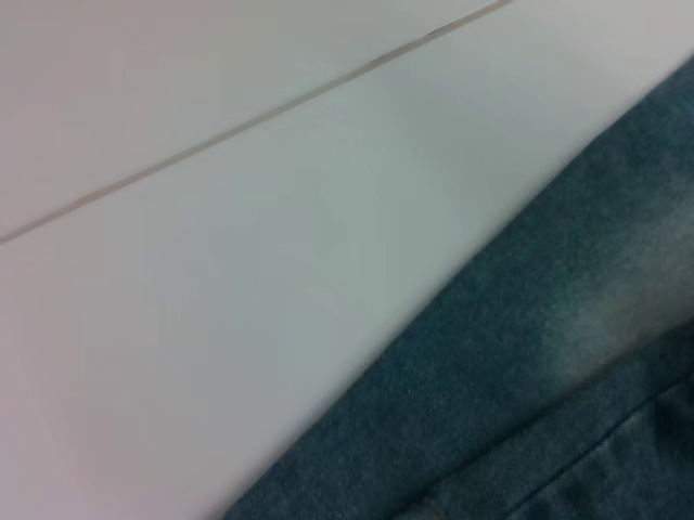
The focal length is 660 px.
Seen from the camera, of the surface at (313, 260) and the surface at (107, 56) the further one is the surface at (107, 56).
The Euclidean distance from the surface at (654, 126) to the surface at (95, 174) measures 8.9in.
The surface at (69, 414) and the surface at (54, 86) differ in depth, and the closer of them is the surface at (69, 414).
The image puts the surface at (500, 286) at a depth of 9.3in.
